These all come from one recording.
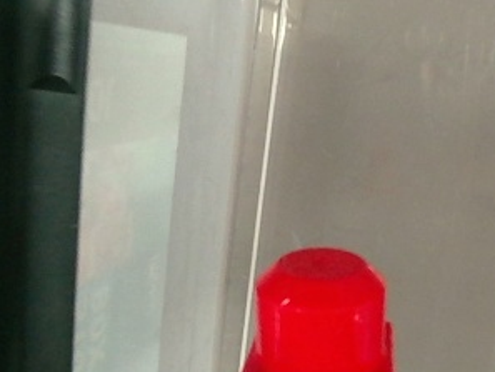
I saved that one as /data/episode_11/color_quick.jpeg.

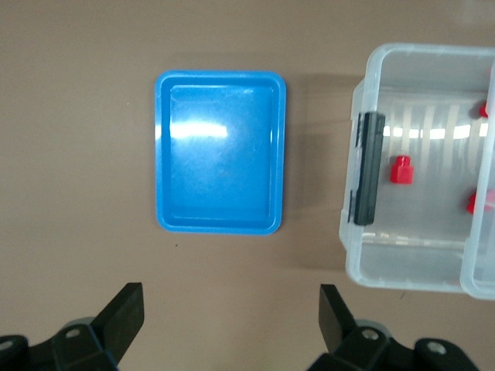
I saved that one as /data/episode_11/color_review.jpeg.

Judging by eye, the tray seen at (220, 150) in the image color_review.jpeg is 64cm from the camera.
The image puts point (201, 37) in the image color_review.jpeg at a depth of 61cm.
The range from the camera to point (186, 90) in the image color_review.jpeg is 62cm.
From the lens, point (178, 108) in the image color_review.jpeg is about 63cm away.
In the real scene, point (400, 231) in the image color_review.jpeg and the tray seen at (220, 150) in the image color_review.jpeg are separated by 43cm, point to point.
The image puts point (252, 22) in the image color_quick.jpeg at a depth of 30cm.
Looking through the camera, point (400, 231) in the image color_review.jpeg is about 65cm away.
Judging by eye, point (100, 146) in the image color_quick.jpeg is 22cm from the camera.
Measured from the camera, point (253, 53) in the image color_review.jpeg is 61cm away.
